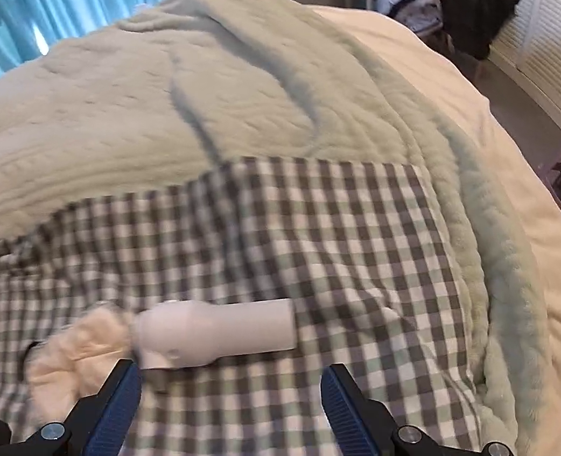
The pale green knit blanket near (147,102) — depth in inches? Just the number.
14
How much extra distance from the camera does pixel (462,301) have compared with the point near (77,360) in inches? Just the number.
2
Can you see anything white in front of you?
Yes, there is a white object in view.
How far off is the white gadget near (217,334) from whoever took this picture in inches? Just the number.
7
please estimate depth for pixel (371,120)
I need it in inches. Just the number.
12
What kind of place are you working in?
I'm working over what looks like a bed covered with blankets and cloth.
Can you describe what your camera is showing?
Two dark gripper fingers reach over a black-and-white checked cloth holding a smooth white object and a crumpled cream-coloured item, with a pale green blanket behind.
